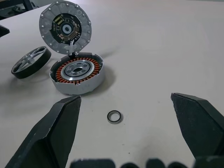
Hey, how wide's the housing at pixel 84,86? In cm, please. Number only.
9.1

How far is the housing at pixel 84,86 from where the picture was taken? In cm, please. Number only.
21.6

